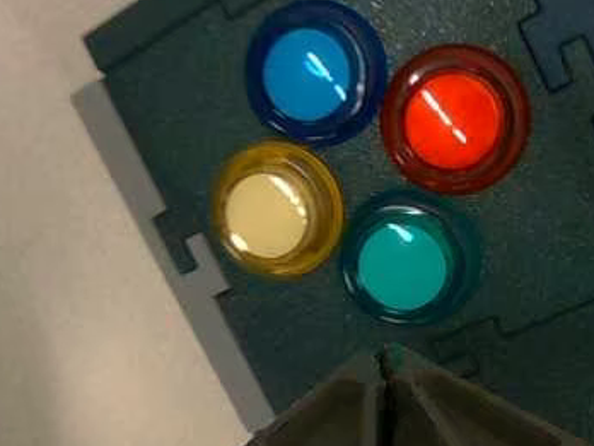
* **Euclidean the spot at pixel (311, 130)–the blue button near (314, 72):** 1.3 centimeters
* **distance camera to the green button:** 16.1 centimeters
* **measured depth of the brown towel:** not in frame
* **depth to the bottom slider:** can't see any bottom slider
